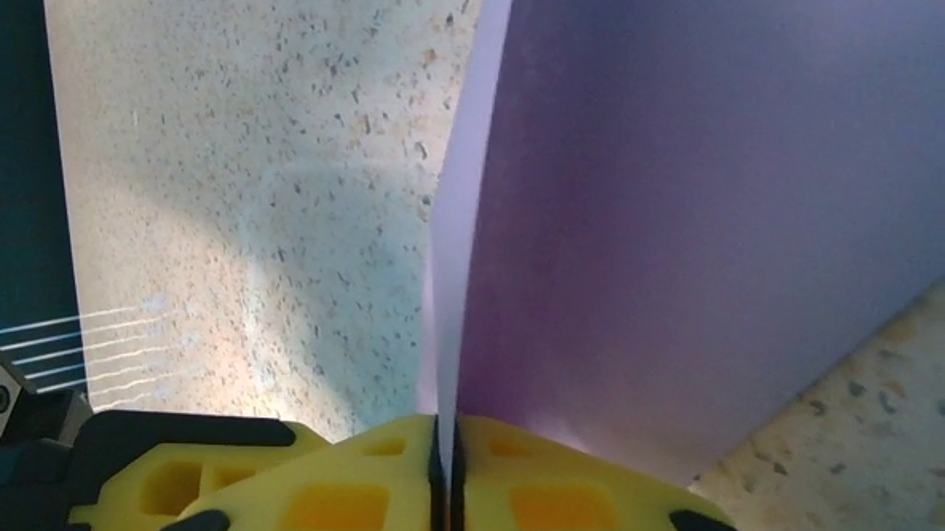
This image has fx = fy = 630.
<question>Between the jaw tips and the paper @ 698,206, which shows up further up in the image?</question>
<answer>The paper @ 698,206</answer>
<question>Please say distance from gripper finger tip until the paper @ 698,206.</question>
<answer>Approximately 5.0 cm</answer>
